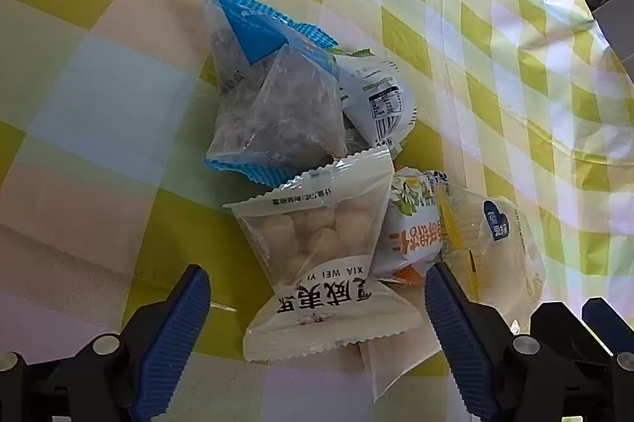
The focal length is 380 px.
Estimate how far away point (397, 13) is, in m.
0.307
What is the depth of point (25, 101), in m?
0.110
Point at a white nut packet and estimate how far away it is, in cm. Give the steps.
Position in the image: (312, 231)
Edges: (302, 174), (335, 346)
Size in pixels = √((335 - 302)² + (346 - 174)²) = 175 px
Actual size ≈ 6.0 cm
Depth = focal length × actual size / size in pixels = 380 × 6.0 / 175 = 13.0 cm
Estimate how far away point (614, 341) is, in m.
0.157
